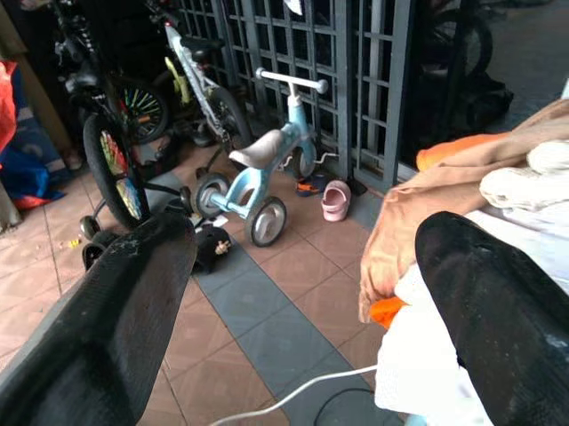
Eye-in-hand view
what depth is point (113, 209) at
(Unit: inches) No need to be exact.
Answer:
43 inches
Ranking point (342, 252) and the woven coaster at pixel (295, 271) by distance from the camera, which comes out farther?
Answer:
I don't see any woven coaster in this image.
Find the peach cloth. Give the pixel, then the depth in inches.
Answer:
(444, 183), 11 inches
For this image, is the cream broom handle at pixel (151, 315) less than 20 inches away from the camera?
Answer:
I don't see any cream broom handle in this image.
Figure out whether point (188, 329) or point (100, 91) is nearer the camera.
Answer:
point (188, 329)
